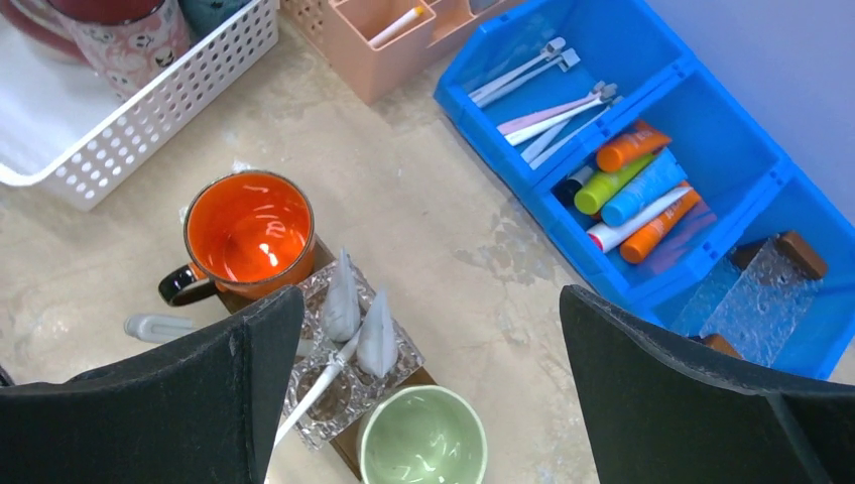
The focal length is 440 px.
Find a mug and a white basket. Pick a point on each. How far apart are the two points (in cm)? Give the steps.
Mug: pixel (250, 216), depth ≈ 37.6 cm
White basket: pixel (105, 156), depth ≈ 36.4 cm
Difference across the image ≈ 12.8 cm
Depth difference = 37.6 - 36.4 = 1.2 cm
Total distance = sqrt(difference across the image^2 + depth difference^2) = sqrt(12.8^2 + 1.2^2) = 12.9 cm
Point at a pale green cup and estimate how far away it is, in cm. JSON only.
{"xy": [422, 439], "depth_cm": 37.7}
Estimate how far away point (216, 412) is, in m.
0.090
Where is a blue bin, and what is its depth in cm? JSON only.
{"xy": [803, 212], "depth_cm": 47.0}
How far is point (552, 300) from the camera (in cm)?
47.5
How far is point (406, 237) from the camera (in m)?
0.459
